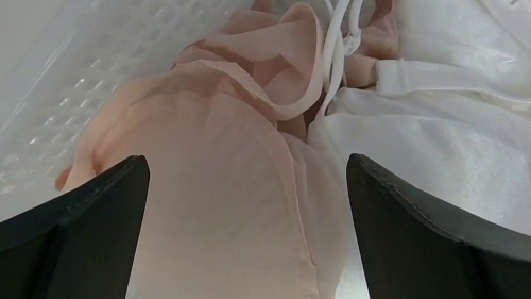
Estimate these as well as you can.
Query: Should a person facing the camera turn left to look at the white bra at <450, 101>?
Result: yes
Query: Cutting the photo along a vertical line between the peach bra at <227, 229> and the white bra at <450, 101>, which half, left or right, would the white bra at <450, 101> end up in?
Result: right
